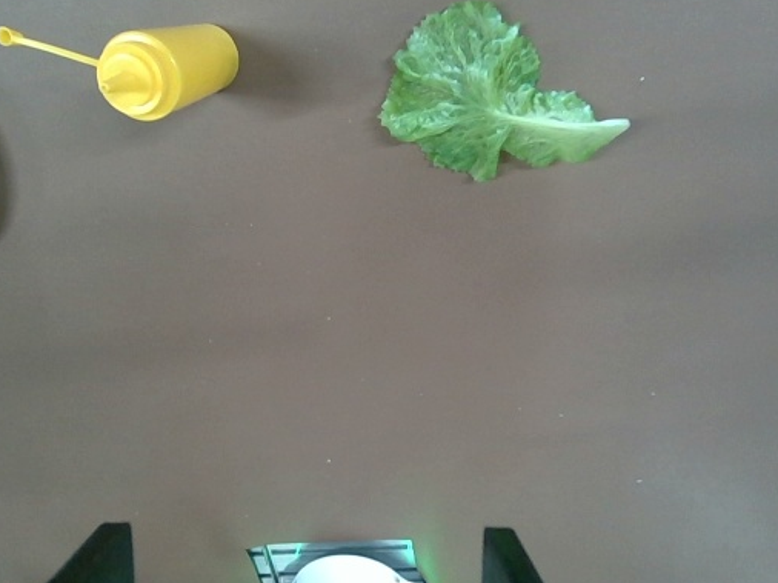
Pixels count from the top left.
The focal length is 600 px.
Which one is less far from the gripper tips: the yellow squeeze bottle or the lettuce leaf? the yellow squeeze bottle
